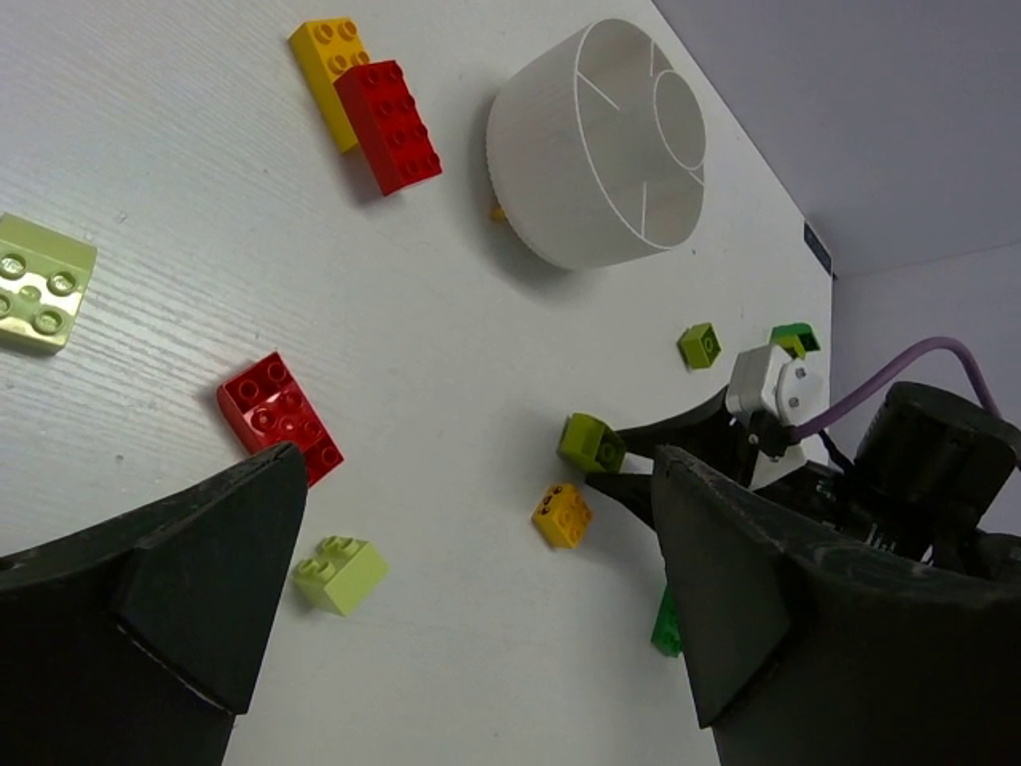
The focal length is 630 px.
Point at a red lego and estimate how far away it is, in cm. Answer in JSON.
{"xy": [374, 94], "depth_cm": 32.1}
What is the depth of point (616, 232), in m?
0.381
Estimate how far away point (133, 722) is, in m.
0.081
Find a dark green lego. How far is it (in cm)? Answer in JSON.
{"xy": [591, 446], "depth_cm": 45.1}
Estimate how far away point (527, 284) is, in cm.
44.7
